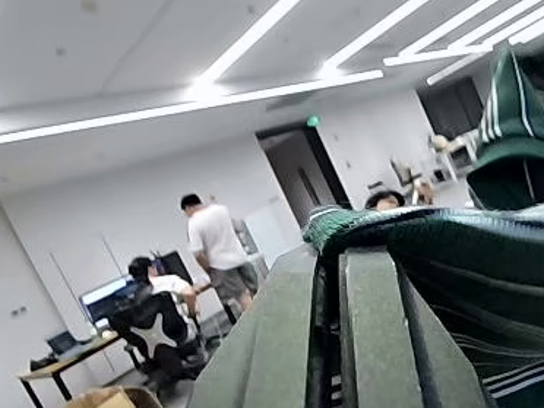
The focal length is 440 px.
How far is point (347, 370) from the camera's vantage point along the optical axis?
2.38 inches

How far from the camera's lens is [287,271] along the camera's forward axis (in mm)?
82

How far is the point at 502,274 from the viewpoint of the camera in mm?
101

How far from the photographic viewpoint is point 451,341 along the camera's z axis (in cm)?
6.3

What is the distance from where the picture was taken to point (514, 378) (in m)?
0.12

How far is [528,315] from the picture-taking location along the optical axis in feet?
0.34
